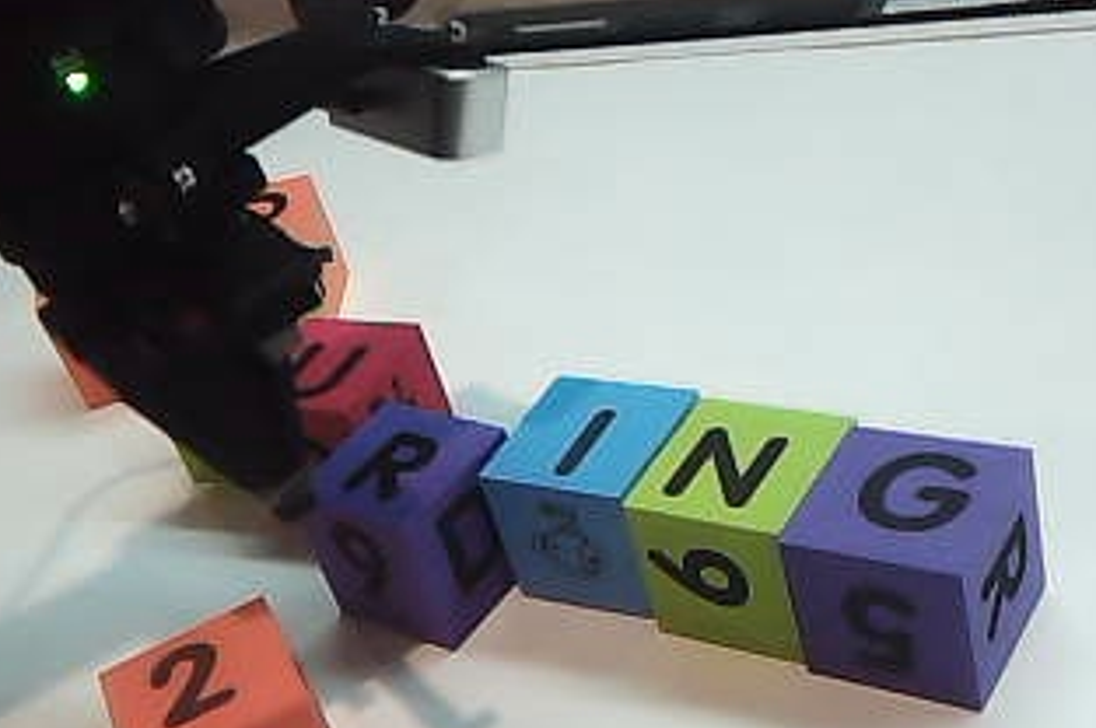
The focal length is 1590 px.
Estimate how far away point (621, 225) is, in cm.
65.9
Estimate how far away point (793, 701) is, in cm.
43.5
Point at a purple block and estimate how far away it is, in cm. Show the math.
Pixel: (912, 547)
Opposite edges: (886, 686), (939, 439)
Apparent size = sqrt((939 - 886)^2 + (686 - 439)^2) = 253 px
Physical size ≈ 6.7 cm
Distance = focal length * physical size / apparent size = 1590 * 6.7 / 253 = 42.1 cm
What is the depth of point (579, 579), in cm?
47.6
